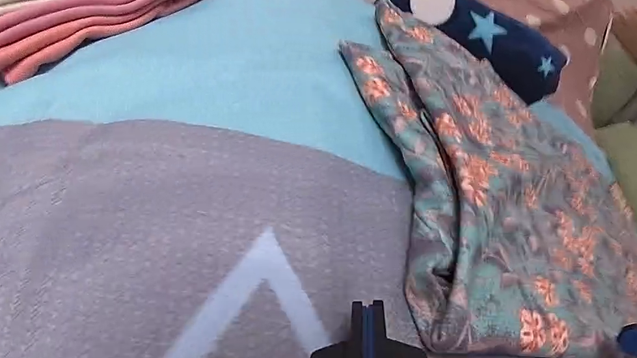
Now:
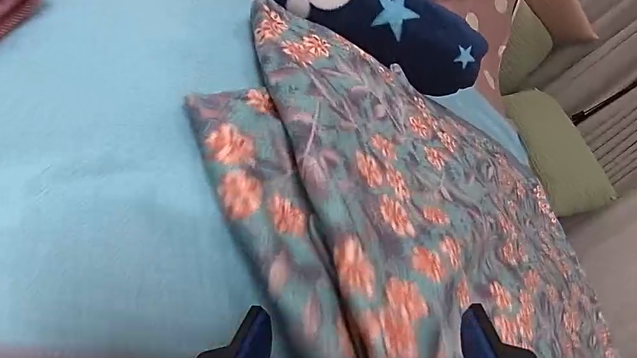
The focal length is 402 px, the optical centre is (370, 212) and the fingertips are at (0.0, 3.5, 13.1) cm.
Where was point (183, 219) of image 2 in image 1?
[339, 98]
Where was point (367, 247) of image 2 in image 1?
[457, 130]
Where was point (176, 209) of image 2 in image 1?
[334, 93]
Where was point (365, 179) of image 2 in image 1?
[458, 108]
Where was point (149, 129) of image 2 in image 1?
[316, 55]
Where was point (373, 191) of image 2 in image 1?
[464, 116]
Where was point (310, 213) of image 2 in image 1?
[420, 109]
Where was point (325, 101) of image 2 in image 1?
[431, 60]
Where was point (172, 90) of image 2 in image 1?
[327, 41]
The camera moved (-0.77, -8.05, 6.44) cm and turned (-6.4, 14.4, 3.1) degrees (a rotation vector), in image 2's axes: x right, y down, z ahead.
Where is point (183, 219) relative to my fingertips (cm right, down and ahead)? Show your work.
Same point in image 1: (339, 98)
Lens distortion: noticeable, but triangulation still works here
Corrected for the turn = (339, 98) rotated by (6.4, -14.4, -3.1) degrees = (221, 44)
Shift in y = 44 - 219 = -175 px
Pixels from centre = 44 - 212 = -168 px
Depth = (focal length · move down - pixels from centre · move ahead) / shift = (402 · (-8.05) - (-168) · 6.44) / (-175) = (-3236.1 - (-1081.92)) / (-175) = -2154.18 / (-175) = 12.3 cm
Right of the camera ≈ -6.2 cm
Down from the camera ≈ 0.2 cm
From the fingertips = (right, down, depth) - fingertips = (-6.2, 0.2, 12.3) - (0.0, 3.5, 13.1) = (-6.2, -3.3, -0.8) cm
Between the fingers? no
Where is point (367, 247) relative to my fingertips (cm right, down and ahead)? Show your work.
Same point in image 1: (457, 130)
Lens distortion: small
Corrected for the turn = (457, 130) rotated by (6.4, -14.4, -3.1) degrees = (350, 82)
Shift in y = 82 - 247 = -165 px
Pixels from centre = 82 - 212 = -130 px
Depth = (focal length · move down - pixels from centre · move ahead) / shift = (402 · (-8.05) - (-130) · 6.44) / (-165) = (-3236.1 - (-837.2)) / (-165) = -2398.9 / (-165) = 14.5 cm
Right of the camera = (x - centre x) · depth / focal length = (367 - 370) · 14.5 / 402 = -0.1 cm
Down from the camera = (y - centre y) · depth / focal length = (247 - 212) · 14.5 / 402 = 1.3 cm
From the fingertips = (right, down, depth) - fingertips = (-0.1, 1.3, 14.5) - (0.0, 3.5, 13.1) = (-0.1, -2.2, 1.4) cm
Between the fingers? no
